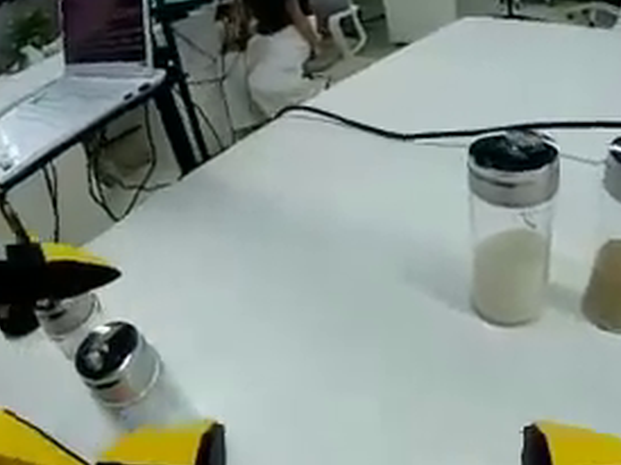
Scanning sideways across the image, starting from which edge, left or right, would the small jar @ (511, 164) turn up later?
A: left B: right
A
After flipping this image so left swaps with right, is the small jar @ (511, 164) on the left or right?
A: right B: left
B
